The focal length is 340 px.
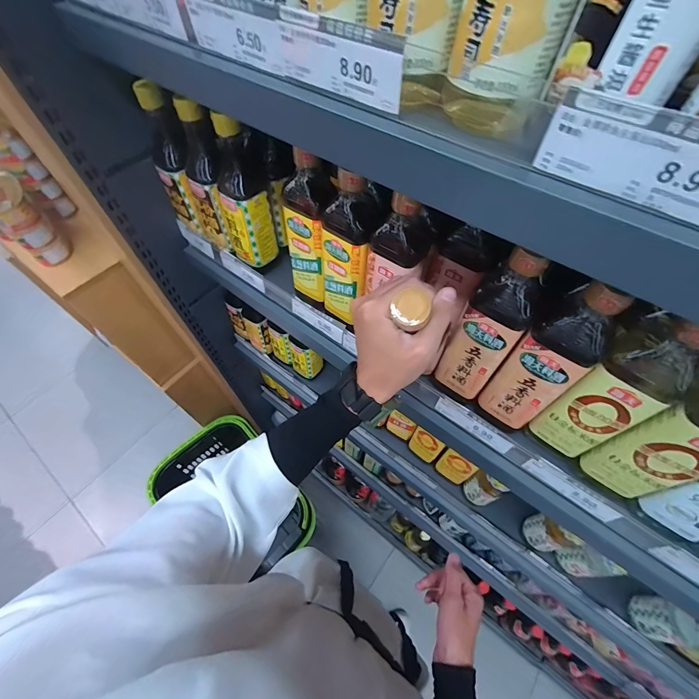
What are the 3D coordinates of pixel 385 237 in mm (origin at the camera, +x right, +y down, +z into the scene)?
(39, -120, 363)

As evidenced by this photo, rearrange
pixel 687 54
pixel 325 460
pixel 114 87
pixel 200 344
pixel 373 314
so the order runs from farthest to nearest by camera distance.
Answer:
pixel 325 460
pixel 200 344
pixel 114 87
pixel 373 314
pixel 687 54

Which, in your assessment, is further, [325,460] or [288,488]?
[325,460]

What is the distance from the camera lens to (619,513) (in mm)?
361

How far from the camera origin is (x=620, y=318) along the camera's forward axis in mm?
331

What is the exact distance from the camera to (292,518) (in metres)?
0.988

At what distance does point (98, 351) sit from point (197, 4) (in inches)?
85.08

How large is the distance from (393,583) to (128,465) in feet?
4.388

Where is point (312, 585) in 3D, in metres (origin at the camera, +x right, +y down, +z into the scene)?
(-0.056, 0.353, 0.503)

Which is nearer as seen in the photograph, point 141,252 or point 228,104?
point 228,104

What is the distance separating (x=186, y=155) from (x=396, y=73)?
41.3 cm

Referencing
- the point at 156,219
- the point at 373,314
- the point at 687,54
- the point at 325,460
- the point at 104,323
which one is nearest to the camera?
the point at 687,54

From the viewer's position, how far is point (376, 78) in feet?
0.692

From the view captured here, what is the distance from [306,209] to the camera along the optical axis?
0.406m

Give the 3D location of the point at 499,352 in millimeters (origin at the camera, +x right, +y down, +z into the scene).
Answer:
(159, 3, 355)

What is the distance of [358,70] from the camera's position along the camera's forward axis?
0.700 feet

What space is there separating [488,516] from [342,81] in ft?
2.355

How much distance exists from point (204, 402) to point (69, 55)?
0.935 m

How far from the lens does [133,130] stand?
0.490 m

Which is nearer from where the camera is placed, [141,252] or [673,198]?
[673,198]

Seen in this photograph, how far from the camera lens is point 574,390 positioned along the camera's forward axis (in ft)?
1.120

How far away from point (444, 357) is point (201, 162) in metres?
0.441

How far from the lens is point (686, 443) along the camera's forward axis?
288mm
